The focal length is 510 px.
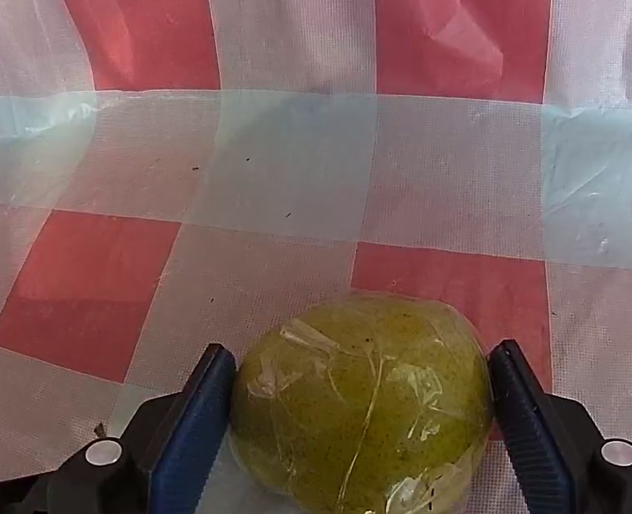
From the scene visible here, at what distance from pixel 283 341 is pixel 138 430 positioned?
0.036m

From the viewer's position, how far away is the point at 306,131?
0.558 feet

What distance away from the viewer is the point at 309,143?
169 mm

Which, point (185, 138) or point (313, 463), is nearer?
point (313, 463)

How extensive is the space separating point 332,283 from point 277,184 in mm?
42

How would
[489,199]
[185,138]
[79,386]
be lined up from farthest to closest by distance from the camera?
[185,138] → [489,199] → [79,386]

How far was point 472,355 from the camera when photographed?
0.349 ft

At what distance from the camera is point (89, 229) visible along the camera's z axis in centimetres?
16.2

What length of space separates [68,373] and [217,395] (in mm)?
58

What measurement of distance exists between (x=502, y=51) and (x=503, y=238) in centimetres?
5.9

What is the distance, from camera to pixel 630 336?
0.122m

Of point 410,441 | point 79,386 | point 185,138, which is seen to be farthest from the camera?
point 185,138

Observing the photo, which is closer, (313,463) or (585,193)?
(313,463)

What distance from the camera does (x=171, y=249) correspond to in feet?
0.507

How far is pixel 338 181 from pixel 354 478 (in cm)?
9.8

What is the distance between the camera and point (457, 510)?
101 mm

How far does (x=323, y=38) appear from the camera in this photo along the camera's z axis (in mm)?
152

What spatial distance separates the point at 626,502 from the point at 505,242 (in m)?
0.094

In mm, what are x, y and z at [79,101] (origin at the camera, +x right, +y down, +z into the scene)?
(-98, -62, 184)

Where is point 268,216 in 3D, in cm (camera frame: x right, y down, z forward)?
(-1.5, -1.2, 15.8)

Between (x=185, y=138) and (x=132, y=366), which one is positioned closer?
(x=132, y=366)

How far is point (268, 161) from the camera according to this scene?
0.557 ft

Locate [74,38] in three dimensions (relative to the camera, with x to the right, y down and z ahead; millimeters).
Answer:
(-93, -80, 162)
